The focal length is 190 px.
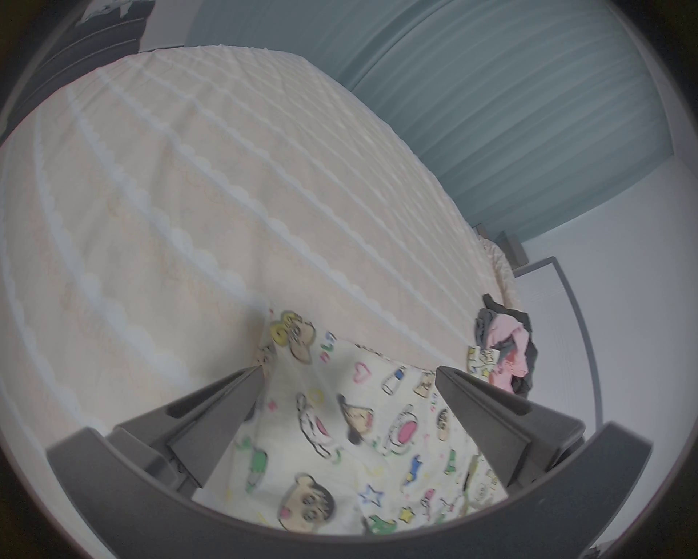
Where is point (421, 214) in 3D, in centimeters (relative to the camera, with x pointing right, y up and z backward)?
(19.6, 17.4, -47.4)

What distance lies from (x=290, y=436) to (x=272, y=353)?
0.07 m

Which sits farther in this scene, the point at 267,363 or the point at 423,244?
the point at 423,244

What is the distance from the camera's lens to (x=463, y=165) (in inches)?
39.71

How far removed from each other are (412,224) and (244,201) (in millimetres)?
348

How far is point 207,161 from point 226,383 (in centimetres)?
21.8

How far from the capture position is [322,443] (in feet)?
0.42

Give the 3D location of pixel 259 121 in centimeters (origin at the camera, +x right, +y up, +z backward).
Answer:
(-14.0, 24.8, -22.5)

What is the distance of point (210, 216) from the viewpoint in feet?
0.47

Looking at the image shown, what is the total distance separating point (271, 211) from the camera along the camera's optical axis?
0.19m

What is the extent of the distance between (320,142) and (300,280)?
0.937 feet

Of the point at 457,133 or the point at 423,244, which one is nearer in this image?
the point at 423,244

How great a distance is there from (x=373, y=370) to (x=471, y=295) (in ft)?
1.58

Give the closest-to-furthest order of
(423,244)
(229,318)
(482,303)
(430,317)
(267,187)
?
(229,318) < (267,187) < (430,317) < (423,244) < (482,303)

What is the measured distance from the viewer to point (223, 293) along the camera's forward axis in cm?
13.2

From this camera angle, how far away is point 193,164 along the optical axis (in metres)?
0.14

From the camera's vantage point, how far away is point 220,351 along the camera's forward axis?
0.12 metres

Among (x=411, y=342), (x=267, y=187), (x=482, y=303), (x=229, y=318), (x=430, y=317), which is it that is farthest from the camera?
(x=482, y=303)

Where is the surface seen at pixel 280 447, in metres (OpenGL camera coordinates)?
(-0.051, -0.127, -0.108)

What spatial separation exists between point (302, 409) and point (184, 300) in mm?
124

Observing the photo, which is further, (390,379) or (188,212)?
(390,379)

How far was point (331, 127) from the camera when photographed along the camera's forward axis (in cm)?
36.0

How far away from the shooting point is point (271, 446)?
0.346ft
